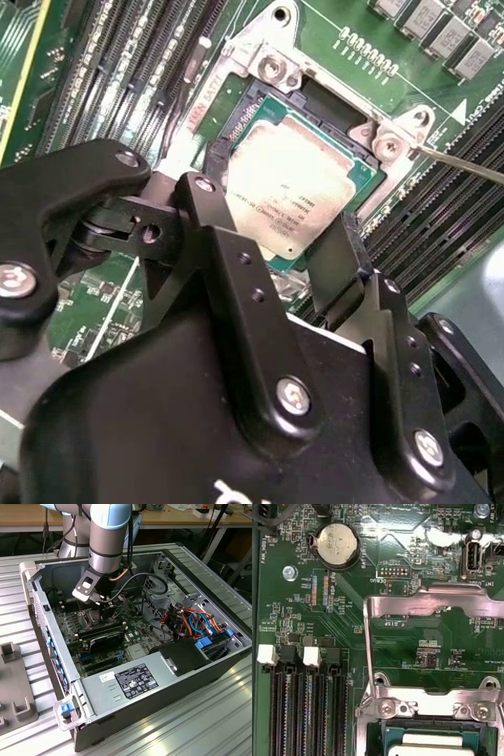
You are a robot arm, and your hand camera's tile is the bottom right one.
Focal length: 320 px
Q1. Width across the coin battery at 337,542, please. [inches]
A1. It's about 0.9 in across.

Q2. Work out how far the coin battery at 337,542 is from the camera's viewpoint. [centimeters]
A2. Its depth is about 15.3 cm.

